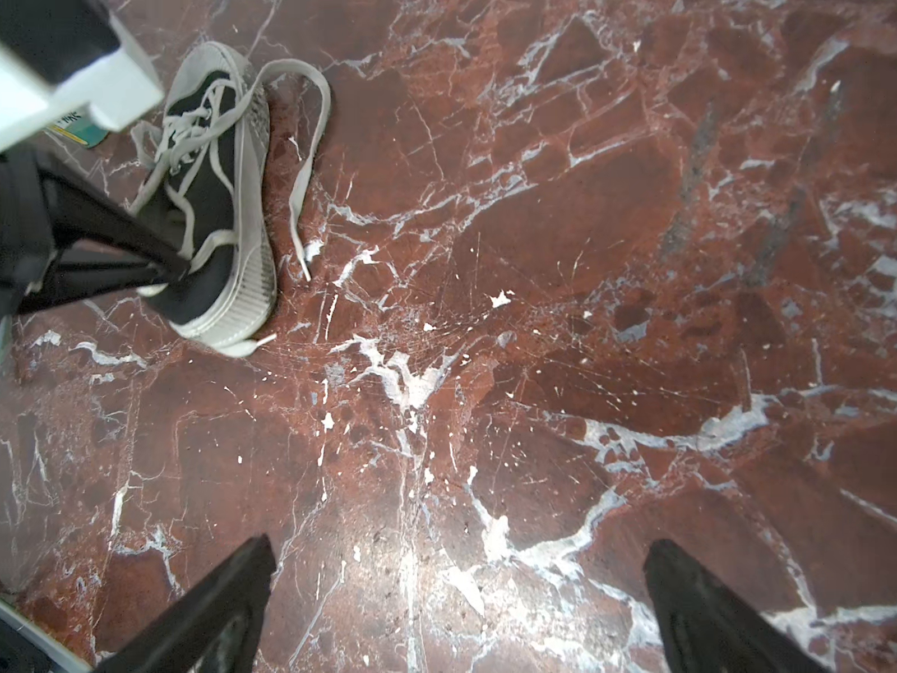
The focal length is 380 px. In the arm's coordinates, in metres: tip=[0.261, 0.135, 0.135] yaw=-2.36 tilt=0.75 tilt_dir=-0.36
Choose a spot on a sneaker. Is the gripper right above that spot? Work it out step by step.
Sneaker: pixel (211, 138)
Going straight down, the gripper lands at: (535, 480)
Offset right in the image ≈ -0.217 m
Offset up in the image ≈ 0.225 m
Image right, in the arm's axes = (cos(yaw), sin(yaw)) = (cos(-2.36), sin(-2.36)) = (-0.710, -0.704)
Image up, in the arm's axes = (-sin(yaw), cos(yaw)) = (0.704, -0.710)
Move = offset right * image right + offset up * image up = -0.217 * (-0.710, -0.704) + 0.225 * (0.704, -0.710) = (0.312, -0.007) m
Goal = tip + move = (0.261, 0.135) + (0.312, -0.007) = (0.573, 0.128) m
Length of the move = sqrt(0.312^2 + (-0.007)^2) = 0.312 m
Lined up (within 0.02 m)? 0.312 >= 0.02, so no
